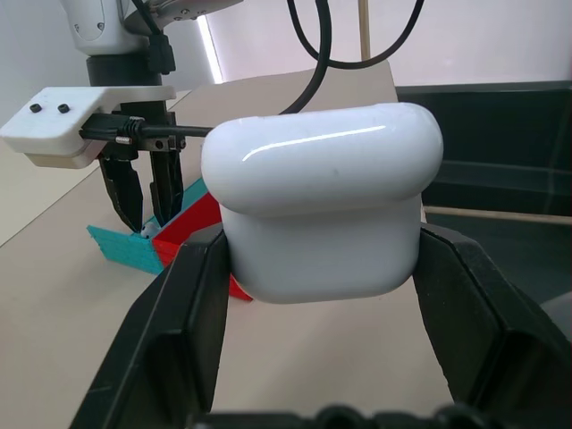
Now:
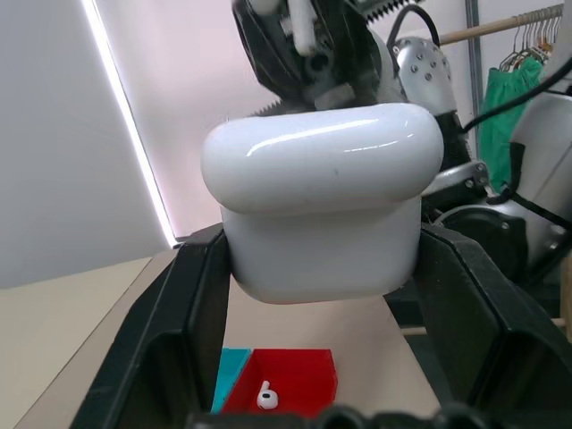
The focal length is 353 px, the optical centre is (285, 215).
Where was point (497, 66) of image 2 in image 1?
out of view
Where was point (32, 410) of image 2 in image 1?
[81, 185]
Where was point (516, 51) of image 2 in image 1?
out of view
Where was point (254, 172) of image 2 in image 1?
moved
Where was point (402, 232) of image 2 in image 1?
on the gripper
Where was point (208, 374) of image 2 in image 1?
on the gripper
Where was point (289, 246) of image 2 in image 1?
moved
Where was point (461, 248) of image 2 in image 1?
on the gripper
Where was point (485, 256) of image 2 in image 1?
on the gripper
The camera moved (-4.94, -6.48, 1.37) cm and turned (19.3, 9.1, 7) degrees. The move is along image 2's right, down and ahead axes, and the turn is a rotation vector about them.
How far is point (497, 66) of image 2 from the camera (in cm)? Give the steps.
Same point in image 1: out of view, so can't triangulate
Depth ~ 100.7 cm
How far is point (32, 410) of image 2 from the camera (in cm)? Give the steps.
Same point in image 1: (81, 185)
Lens distortion: too large to triangulate
Depth ~ 34.2 cm
